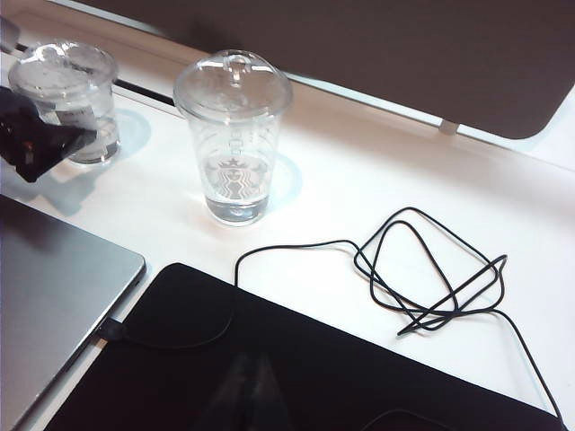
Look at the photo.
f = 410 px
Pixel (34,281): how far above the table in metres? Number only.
0.020
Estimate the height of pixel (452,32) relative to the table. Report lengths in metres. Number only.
0.134
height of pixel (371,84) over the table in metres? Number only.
0.041
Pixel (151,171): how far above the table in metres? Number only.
0.000
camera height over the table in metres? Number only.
0.335
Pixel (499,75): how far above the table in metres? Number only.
0.102
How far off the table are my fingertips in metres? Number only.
0.237
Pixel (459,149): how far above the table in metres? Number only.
0.000
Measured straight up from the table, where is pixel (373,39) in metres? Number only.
0.101
